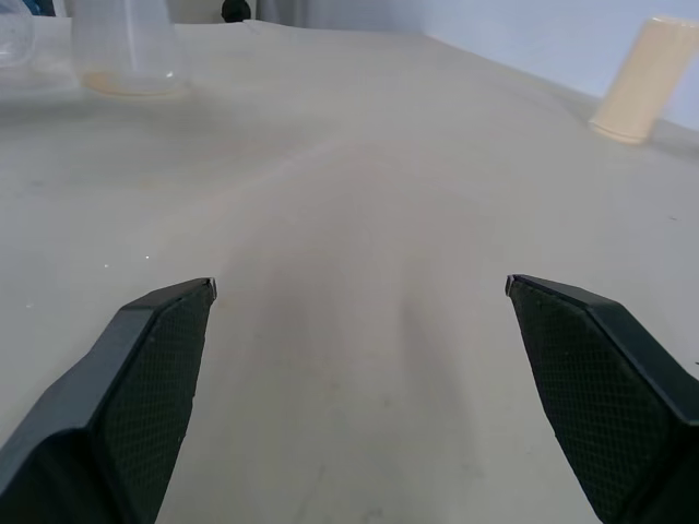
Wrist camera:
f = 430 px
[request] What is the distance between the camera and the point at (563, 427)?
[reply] 79 mm
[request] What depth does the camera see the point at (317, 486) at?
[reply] 121 mm
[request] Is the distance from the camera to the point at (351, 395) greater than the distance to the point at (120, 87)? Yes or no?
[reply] No
